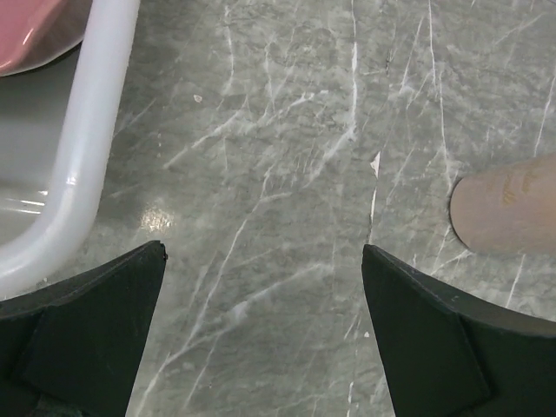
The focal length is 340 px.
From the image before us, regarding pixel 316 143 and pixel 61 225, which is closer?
pixel 61 225

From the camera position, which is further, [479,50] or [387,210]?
[479,50]

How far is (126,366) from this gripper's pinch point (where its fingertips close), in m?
0.067

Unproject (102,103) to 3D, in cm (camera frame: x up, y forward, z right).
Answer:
(4.6, 14.6, -7.5)

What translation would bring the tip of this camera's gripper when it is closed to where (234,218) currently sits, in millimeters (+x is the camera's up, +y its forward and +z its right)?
(11, 135, -29)

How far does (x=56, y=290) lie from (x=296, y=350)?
23.4cm

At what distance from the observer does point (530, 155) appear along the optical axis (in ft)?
1.317

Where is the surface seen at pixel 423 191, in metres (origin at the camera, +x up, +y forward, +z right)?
(0.020, 0.347, 0.150)

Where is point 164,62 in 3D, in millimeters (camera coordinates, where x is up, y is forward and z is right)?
(123, 280, -93)

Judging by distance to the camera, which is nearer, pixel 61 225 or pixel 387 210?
pixel 61 225

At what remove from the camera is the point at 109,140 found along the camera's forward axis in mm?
149

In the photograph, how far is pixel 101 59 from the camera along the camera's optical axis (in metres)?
0.146

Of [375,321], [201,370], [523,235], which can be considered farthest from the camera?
[523,235]

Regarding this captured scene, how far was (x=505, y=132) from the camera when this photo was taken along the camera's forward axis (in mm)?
393

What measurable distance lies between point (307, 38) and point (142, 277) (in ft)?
0.945

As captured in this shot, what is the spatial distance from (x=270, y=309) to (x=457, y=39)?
36.5cm

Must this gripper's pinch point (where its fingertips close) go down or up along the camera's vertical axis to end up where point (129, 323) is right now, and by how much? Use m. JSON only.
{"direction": "down", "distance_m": 0.020}

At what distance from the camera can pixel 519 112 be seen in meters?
0.404

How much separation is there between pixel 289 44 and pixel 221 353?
279 millimetres

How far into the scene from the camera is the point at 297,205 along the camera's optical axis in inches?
11.91

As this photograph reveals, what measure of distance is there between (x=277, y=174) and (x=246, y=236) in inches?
2.43

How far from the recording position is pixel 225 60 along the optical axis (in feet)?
0.973

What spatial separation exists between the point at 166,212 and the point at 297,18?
0.726 ft

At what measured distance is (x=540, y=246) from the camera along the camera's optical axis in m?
0.281

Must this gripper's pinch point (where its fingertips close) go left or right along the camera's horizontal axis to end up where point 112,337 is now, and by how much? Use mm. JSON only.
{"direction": "left", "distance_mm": 44}

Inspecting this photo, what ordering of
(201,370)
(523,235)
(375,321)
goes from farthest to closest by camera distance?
(523,235)
(201,370)
(375,321)

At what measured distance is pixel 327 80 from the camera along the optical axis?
32.6 cm
